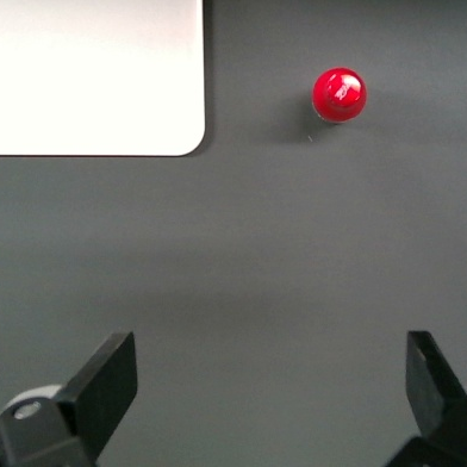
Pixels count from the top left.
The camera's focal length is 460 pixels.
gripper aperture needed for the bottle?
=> 2.1 inches
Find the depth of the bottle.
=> 16.2 inches
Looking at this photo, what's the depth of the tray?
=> 20.8 inches
